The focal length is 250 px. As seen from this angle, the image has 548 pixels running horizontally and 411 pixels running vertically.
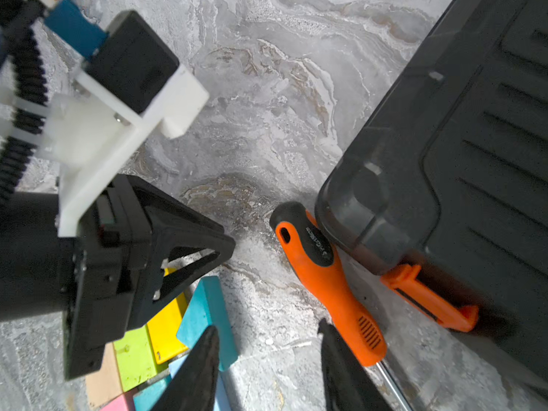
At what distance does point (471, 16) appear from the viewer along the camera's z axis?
0.436 ft

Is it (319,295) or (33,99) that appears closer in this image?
(33,99)

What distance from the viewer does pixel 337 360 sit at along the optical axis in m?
0.08

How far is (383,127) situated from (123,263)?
144mm

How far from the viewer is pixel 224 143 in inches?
9.11

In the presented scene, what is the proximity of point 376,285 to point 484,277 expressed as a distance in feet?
0.27

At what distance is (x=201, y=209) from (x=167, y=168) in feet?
0.18

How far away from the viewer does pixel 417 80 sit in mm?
131

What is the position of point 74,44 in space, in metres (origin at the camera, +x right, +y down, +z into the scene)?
(-0.083, -0.062, 0.100)

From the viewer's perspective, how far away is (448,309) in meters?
0.12

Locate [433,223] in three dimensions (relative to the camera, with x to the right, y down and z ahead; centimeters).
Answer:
(7.1, 0.7, 11.2)

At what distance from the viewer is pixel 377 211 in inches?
4.67

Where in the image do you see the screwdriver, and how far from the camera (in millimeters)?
[327, 284], 159 millimeters

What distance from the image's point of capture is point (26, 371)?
0.21 m

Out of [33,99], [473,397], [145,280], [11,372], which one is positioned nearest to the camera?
[33,99]

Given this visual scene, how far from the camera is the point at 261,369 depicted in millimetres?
182

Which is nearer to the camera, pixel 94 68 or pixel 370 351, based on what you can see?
pixel 94 68

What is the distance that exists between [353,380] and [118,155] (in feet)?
0.41
